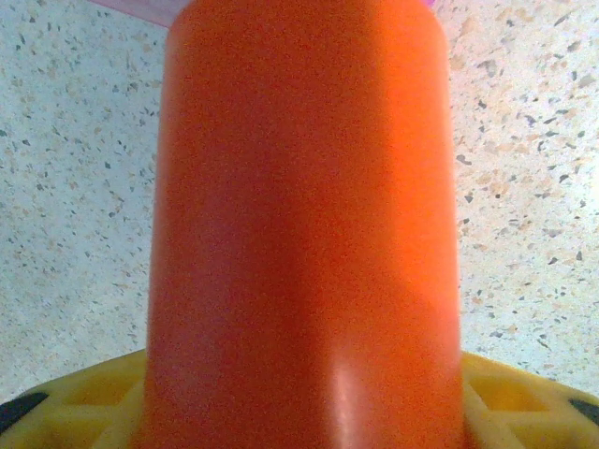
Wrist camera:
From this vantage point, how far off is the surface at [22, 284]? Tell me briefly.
21.7 centimeters or so.
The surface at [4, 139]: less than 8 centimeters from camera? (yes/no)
no
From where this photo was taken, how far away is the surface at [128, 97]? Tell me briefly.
About 13.4 centimeters.
